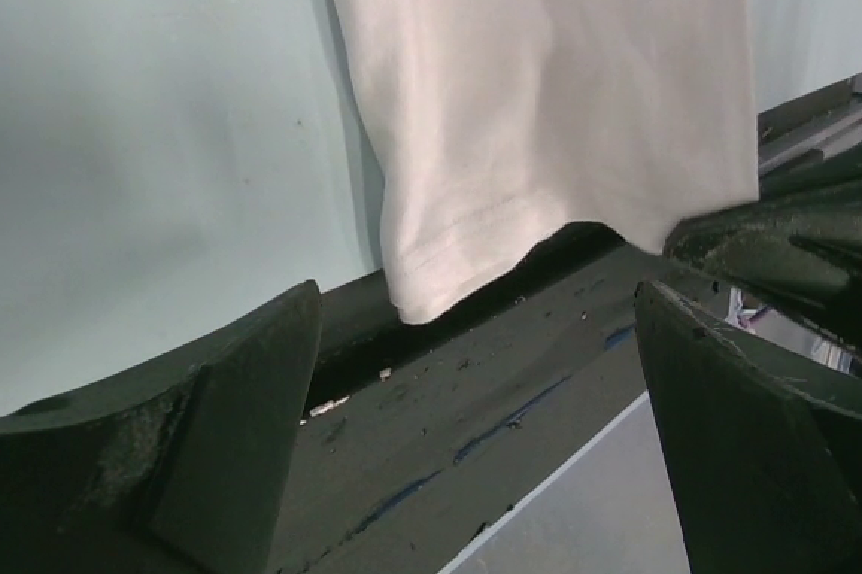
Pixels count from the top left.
> Is the large white t-shirt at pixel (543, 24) beyond where the jaws end up after a 30 centimetres advance along their pointing direction? Return a boolean.
False
> Which way must you shift to be aligned with the large white t-shirt: left or right?
Right.
